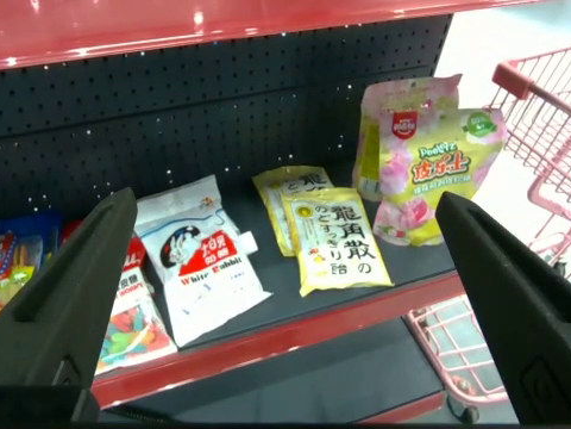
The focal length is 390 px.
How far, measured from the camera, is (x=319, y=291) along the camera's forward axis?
545mm

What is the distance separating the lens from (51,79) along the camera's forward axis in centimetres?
48.3

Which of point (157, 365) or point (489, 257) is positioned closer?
point (489, 257)

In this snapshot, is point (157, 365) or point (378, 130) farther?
point (378, 130)

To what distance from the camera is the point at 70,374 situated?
78 mm

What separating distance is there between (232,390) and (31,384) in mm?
833

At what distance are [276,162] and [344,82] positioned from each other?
175mm

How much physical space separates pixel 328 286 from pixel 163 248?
23.2cm

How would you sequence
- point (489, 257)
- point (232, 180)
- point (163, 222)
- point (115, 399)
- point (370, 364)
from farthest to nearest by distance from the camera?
point (370, 364) → point (232, 180) → point (163, 222) → point (115, 399) → point (489, 257)

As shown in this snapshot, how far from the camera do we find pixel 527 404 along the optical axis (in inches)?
3.46

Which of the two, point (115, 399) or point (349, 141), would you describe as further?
point (349, 141)

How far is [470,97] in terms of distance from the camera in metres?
0.662

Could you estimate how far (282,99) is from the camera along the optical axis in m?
0.628

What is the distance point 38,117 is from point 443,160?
54.9 centimetres

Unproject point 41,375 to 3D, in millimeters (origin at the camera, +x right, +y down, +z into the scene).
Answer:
(-44, 29, 66)

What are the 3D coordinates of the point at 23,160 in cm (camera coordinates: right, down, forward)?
(-37.4, -7.7, 53.1)

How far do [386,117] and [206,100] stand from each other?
0.260 metres

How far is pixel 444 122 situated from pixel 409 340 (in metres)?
0.571

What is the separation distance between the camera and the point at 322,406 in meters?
0.814

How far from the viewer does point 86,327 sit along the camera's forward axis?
86 millimetres

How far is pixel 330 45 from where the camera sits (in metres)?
0.603

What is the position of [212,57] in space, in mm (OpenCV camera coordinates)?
(-104, -219, 545)

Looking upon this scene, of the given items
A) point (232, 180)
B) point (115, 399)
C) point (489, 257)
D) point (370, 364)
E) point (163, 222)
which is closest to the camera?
point (489, 257)
